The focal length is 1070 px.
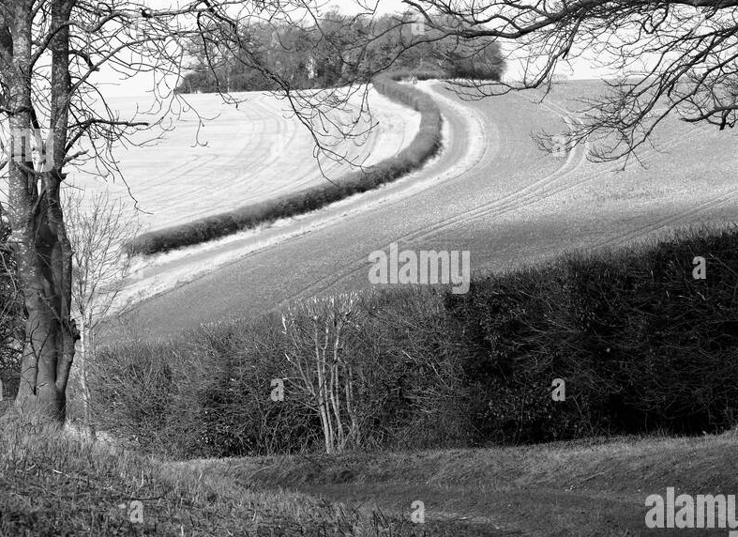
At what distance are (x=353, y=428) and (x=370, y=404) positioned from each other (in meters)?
0.70

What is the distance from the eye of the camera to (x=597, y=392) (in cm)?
1747

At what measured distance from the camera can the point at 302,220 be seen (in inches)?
1780

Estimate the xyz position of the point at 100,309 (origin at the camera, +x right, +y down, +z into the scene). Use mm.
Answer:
(-6432, 989, 25969)

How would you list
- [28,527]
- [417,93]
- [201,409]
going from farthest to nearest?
1. [417,93]
2. [201,409]
3. [28,527]

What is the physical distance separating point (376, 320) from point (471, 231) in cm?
2102

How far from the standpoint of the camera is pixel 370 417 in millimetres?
19392

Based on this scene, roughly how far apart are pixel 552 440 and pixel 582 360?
1.57 meters

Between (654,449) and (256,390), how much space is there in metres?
8.49

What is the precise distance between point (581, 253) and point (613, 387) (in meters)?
2.68

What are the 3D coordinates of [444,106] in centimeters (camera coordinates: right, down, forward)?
(476, -1021, 6784)

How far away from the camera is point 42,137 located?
456 inches

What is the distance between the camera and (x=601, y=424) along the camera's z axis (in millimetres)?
17818

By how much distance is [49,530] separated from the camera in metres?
6.77

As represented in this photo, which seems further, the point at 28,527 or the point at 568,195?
the point at 568,195

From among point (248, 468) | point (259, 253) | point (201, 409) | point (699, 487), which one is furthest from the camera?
point (259, 253)

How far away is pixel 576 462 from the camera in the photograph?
14.6 meters

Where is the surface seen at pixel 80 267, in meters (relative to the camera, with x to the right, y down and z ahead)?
(-5.77, -0.02, 21.69)

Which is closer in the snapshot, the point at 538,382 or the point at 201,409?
the point at 538,382

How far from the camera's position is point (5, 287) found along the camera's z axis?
13.2 meters

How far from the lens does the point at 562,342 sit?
17505 mm

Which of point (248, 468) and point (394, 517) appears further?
point (248, 468)

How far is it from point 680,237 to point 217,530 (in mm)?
11667
